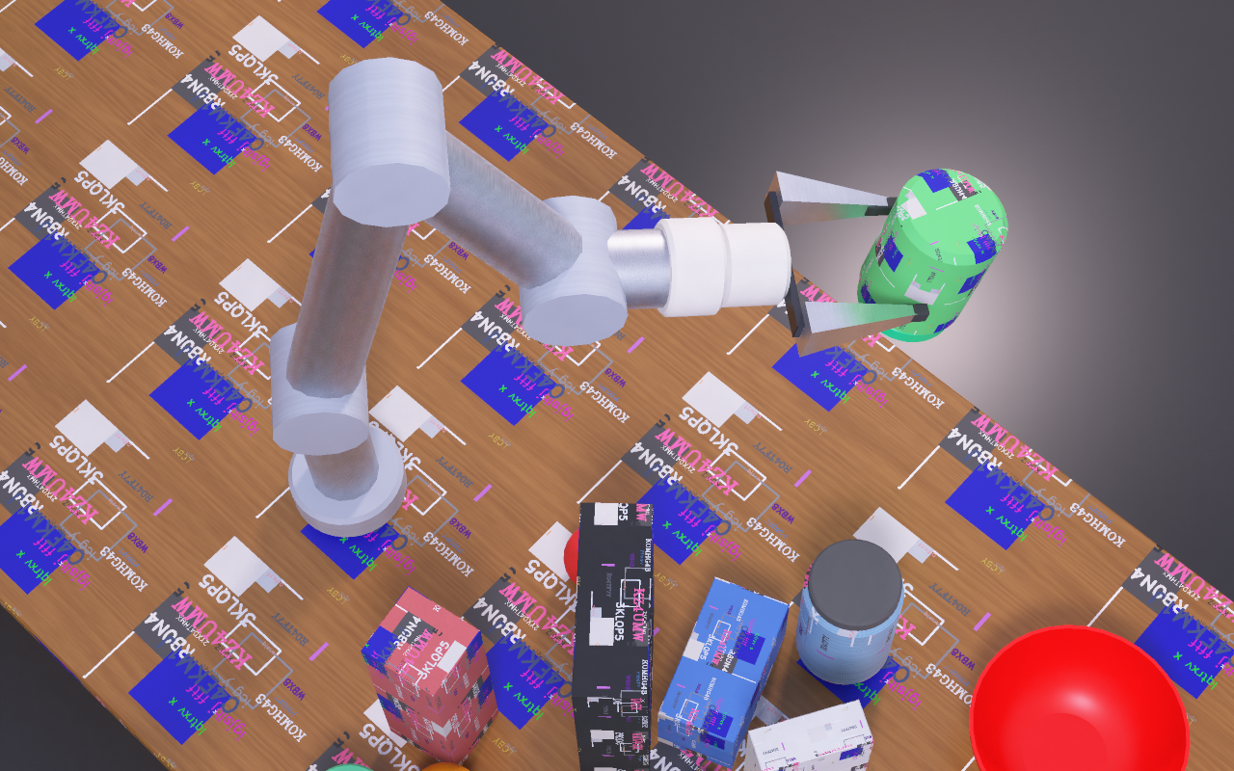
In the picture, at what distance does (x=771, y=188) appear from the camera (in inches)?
64.25

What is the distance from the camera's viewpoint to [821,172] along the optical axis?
9.188 feet

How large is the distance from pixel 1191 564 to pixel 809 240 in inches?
25.22

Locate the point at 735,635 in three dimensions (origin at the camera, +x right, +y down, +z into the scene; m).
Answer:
(0.098, 0.207, 1.731)

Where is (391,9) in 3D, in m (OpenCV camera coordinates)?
(-0.229, -0.383, 2.126)

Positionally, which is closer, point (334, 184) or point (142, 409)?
point (334, 184)

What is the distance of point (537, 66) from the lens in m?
2.89

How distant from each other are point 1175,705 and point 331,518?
731 mm

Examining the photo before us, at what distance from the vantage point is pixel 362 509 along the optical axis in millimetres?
1833

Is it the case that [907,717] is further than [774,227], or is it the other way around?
[907,717]

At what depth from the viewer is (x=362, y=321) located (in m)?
1.56

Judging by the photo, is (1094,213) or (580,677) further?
(1094,213)

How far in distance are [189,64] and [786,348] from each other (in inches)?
26.51

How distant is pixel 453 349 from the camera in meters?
1.94

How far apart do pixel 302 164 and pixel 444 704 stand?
650mm

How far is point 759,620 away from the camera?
5.697ft

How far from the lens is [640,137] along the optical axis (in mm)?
2832
